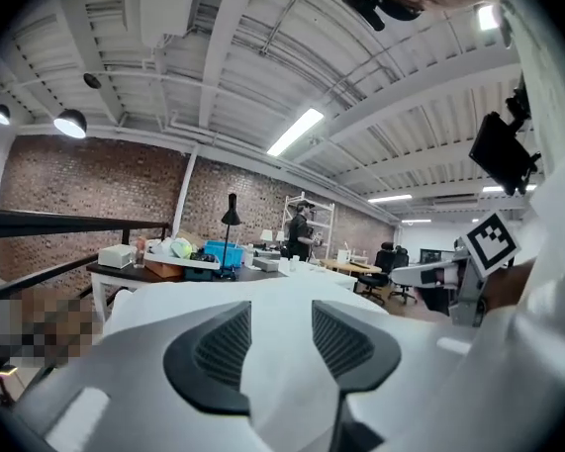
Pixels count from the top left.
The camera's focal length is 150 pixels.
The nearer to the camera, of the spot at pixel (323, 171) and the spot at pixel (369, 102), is the spot at pixel (369, 102).
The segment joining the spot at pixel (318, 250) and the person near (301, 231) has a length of one hundred ninety-four centimetres.
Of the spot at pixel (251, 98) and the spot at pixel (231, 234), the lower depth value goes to the spot at pixel (251, 98).
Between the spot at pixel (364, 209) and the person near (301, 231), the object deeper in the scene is the spot at pixel (364, 209).
